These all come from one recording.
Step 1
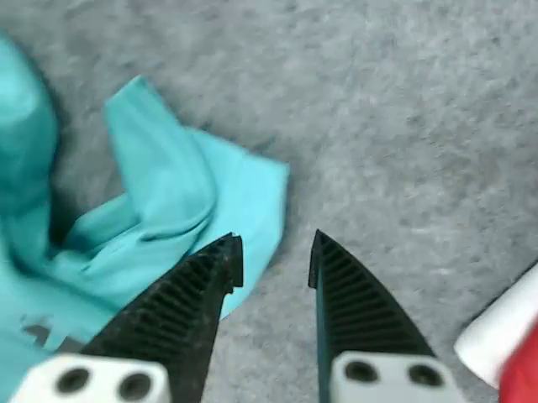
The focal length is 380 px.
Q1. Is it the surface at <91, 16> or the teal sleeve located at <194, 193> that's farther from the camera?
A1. Ranking the surface at <91, 16> and the teal sleeve located at <194, 193> by depth, the farther comes out as the teal sleeve located at <194, 193>.

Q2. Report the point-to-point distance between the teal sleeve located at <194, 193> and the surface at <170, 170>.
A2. The 3D distance between the teal sleeve located at <194, 193> and the surface at <170, 170> comes to 0.016 m.

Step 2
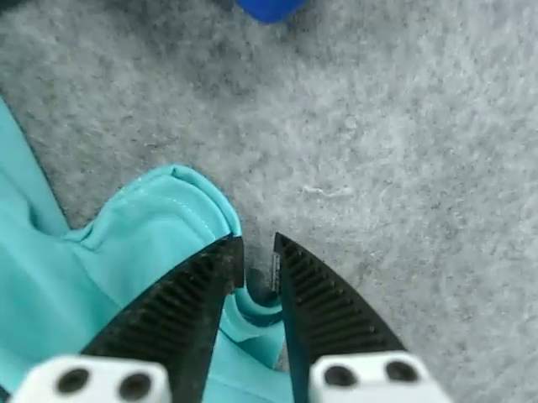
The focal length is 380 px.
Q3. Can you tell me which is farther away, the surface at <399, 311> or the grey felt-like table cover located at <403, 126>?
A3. Of the surface at <399, 311> and the grey felt-like table cover located at <403, 126>, the one sitting further away is the surface at <399, 311>.

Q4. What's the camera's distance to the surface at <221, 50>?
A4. The image puts the surface at <221, 50> at a depth of 0.132 m.

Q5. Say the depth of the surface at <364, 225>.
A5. The distance between the lens and the surface at <364, 225> is 0.155 m.

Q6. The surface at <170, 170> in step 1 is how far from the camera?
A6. The camera is separated from the surface at <170, 170> in step 1 by 0.184 m.

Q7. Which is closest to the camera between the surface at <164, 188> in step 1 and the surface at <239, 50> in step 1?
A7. Depth-wise, of the surface at <164, 188> in step 1 and the surface at <239, 50> in step 1, the nearer is the surface at <239, 50> in step 1.

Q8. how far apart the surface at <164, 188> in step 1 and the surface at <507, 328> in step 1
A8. The straight-line distance between the surface at <164, 188> in step 1 and the surface at <507, 328> in step 1 is 0.187 m.

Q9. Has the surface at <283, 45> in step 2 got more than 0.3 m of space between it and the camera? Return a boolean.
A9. False

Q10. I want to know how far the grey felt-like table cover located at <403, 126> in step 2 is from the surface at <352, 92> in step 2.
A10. The actual distance between the grey felt-like table cover located at <403, 126> in step 2 and the surface at <352, 92> in step 2 is close to 0.024 m.

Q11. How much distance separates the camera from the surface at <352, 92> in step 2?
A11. In camera coordinates, the surface at <352, 92> in step 2 has a depth of 0.139 m.

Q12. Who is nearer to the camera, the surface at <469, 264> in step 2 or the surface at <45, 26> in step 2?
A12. Of the surface at <469, 264> in step 2 and the surface at <45, 26> in step 2, the lower depth value goes to the surface at <45, 26> in step 2.

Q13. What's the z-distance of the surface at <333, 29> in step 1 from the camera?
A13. Judging by eye, the surface at <333, 29> in step 1 is 0.156 m from the camera.

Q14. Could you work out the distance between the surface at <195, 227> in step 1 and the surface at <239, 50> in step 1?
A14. A string stretched from the surface at <195, 227> in step 1 to the surface at <239, 50> in step 1 would measure 0.088 m.

